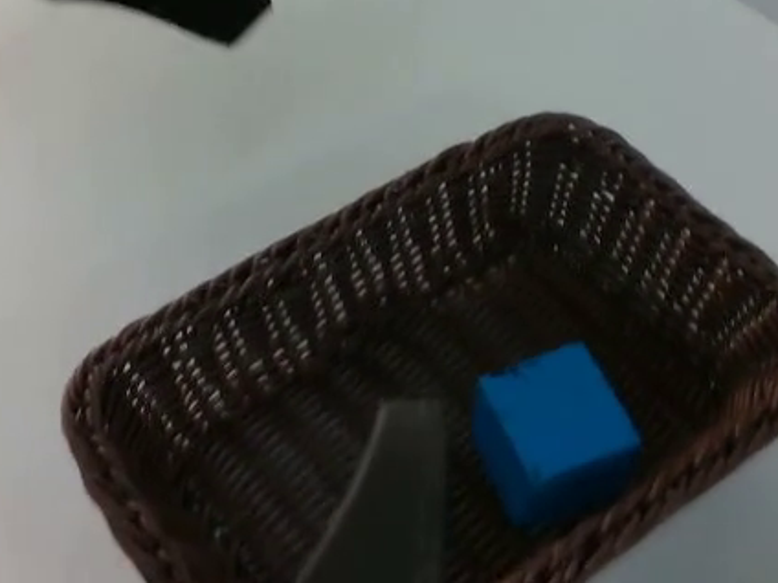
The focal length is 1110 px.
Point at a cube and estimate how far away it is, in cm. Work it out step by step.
Location: (555, 428)
Edge pixels: (485, 469), (622, 404)
Span in the image = sqrt((622 - 485)^2 + (469 - 404)^2) = 152 px
Actual span ≈ 6.7 cm
Distance from the camera = focal length * actual span / span in the image = 1110 * 6.7 / 152 = 48.9 cm
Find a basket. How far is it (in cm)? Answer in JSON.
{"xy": [166, 343], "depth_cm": 47.9}
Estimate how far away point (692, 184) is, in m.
0.632
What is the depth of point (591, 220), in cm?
56.7
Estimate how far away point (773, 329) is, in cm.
49.8
